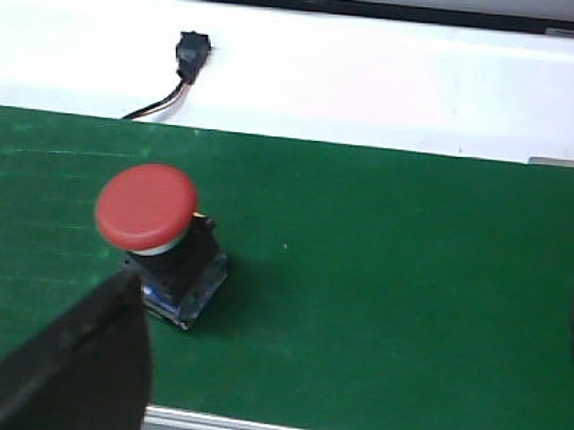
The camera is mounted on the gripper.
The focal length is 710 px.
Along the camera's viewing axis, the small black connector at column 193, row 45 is 51 cm out.
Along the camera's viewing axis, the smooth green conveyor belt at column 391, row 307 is 32 cm out.
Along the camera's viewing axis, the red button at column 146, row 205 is 26 cm out.
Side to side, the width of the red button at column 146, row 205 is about 4 cm.
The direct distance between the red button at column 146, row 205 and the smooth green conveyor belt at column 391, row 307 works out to 12 cm.
